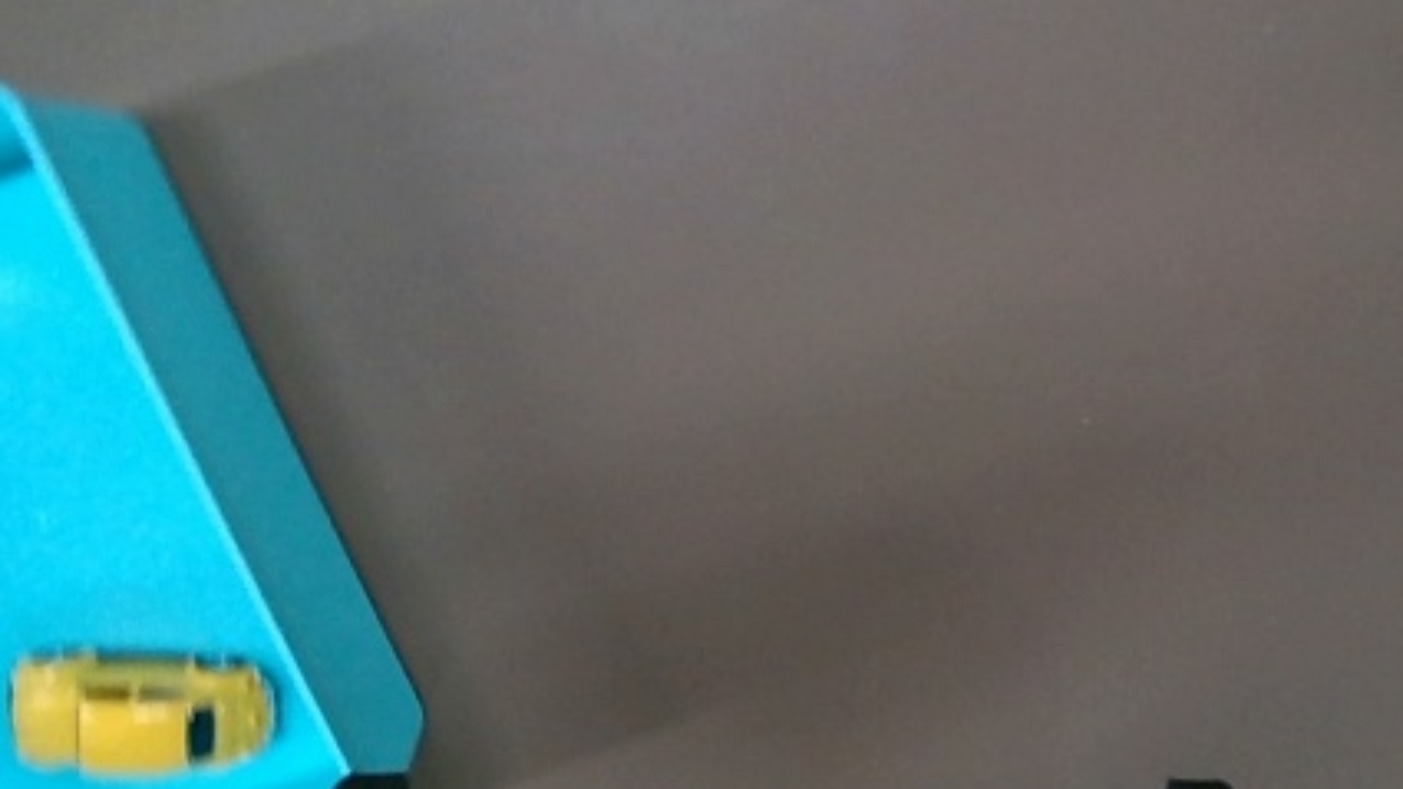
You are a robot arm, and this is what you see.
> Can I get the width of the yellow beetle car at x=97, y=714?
0.049 meters
